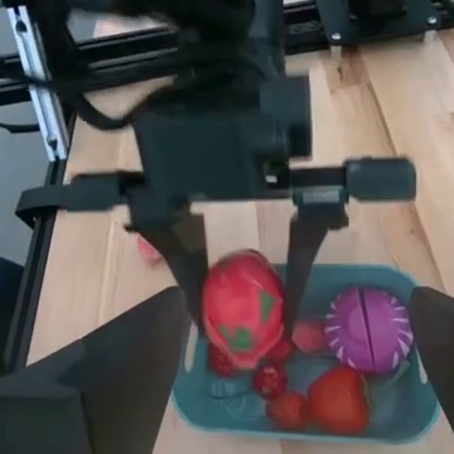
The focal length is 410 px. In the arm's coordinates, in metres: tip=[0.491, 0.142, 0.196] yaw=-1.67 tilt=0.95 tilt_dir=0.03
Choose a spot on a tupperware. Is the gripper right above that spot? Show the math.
Tupperware: pixel (300, 410)
Spot straight below the gripper: (332, 410)
Error right in the picture ≈ -0.019 m
Error up in the picture ≈ 0.002 m
Picture right, in the arm's axes = (cos(yaw), sin(yaw)) = (cos(-1.67), sin(-1.67)) = (-0.099, -0.995)
Picture up, in the arm's axes = (-sin(yaw), cos(yaw)) = (0.995, -0.099)
Move = error right × picture right + error up × picture up = -0.019 × (-0.099, -0.995) + 0.002 × (0.995, -0.099) = (0.004, 0.019) m
New position = tip + move = (0.491, 0.142) + (0.004, 0.019) = (0.495, 0.161) m
Length of the move = √(0.004² + 0.019²) = 0.019 m
Lined up (within 0.02 m)? 0.019 < 0.02, so yes
